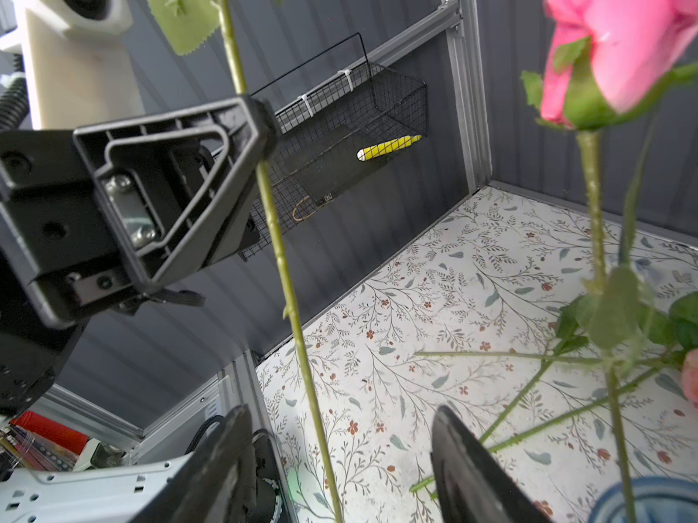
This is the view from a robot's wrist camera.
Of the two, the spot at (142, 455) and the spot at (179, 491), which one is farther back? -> spot at (142, 455)
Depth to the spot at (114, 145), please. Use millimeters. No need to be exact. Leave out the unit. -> 107
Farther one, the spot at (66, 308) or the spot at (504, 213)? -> spot at (504, 213)
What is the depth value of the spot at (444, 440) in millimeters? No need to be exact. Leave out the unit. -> 83
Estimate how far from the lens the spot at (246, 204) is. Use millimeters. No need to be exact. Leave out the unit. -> 120
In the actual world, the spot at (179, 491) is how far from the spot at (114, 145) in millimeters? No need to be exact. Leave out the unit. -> 111
